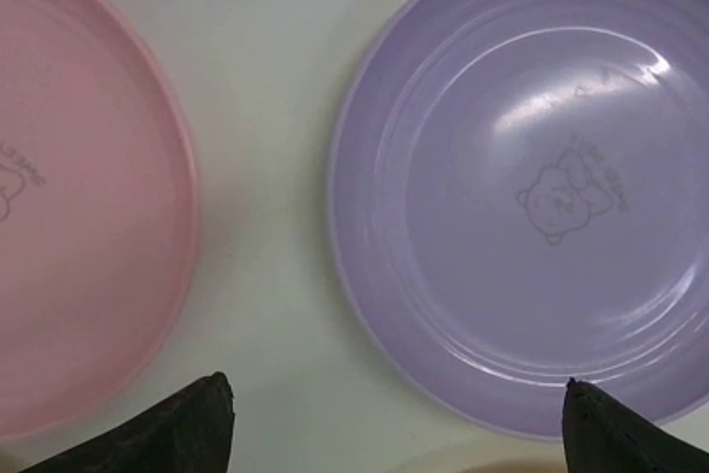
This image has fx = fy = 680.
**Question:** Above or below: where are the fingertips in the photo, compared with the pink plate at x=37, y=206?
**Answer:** below

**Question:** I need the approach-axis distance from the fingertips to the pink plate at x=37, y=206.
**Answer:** around 13 centimetres

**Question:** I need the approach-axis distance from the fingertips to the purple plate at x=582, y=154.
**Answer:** around 15 centimetres

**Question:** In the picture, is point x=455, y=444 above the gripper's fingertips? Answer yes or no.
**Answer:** no

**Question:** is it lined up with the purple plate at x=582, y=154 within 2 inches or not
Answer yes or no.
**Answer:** no

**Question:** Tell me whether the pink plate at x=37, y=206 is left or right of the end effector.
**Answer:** left

